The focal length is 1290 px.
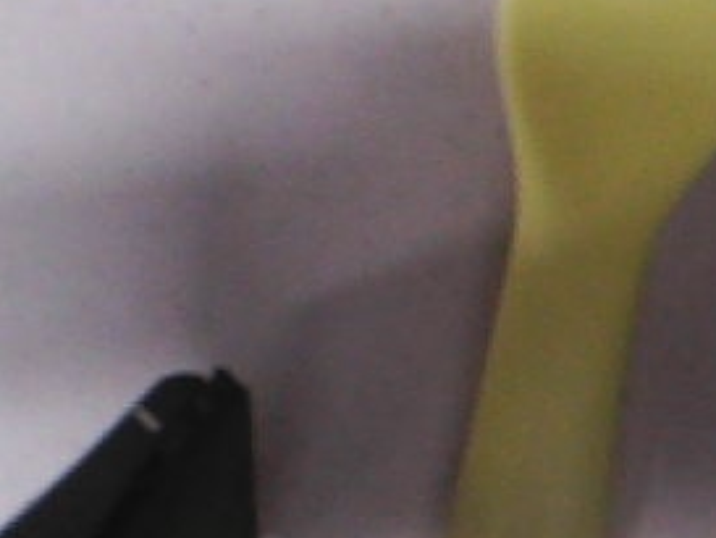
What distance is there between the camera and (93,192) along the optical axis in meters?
0.138

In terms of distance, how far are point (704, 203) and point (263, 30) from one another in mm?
47

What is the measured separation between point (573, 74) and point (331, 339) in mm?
40

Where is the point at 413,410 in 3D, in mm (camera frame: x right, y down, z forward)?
(6, 15, 137)

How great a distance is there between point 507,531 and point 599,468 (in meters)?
0.011

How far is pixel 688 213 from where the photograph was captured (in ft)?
0.409

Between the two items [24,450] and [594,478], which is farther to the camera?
[24,450]

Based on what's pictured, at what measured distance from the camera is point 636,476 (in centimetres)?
13.5

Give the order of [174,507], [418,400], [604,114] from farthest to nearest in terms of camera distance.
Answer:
[418,400]
[604,114]
[174,507]

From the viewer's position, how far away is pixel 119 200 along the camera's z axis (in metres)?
0.138

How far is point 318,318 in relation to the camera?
13.7 cm

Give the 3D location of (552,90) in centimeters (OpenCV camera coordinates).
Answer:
(1.8, -1.6, 11.7)

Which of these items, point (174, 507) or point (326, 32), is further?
point (326, 32)

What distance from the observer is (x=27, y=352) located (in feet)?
0.476

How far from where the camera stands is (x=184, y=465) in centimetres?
9.9

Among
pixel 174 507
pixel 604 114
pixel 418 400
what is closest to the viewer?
pixel 174 507

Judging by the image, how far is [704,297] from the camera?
0.418ft

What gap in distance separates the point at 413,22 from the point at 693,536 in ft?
0.200

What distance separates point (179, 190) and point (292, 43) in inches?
0.78

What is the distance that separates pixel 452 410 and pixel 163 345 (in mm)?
31

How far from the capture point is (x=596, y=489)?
129mm

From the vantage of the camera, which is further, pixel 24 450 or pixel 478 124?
pixel 24 450

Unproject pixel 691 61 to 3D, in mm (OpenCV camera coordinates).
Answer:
(30, -18, 113)
